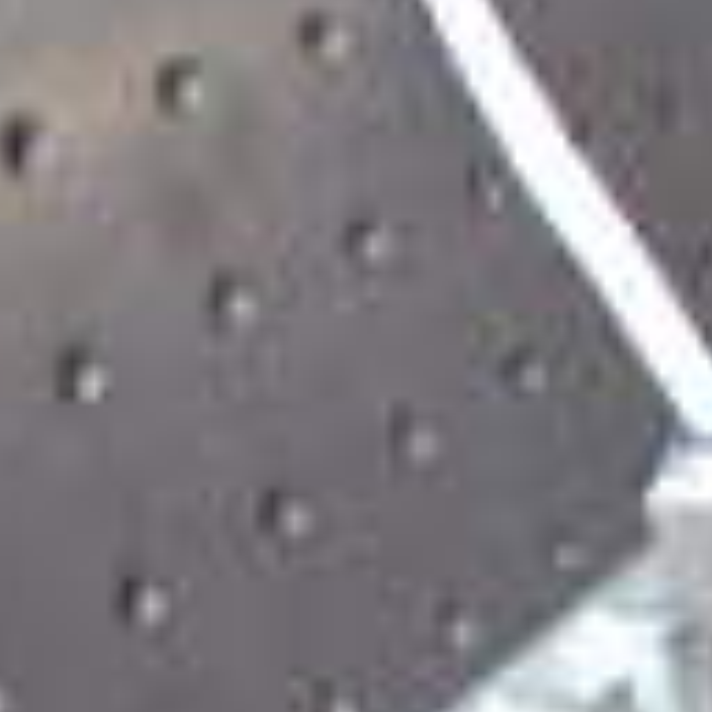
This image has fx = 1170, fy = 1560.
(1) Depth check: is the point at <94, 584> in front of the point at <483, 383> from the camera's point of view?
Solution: Yes.
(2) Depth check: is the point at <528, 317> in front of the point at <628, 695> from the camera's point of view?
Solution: No.
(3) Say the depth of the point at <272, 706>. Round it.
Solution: The point at <272, 706> is at a depth of 7in.
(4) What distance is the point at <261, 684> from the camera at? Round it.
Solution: Judging by eye, the point at <261, 684> is 7in from the camera.
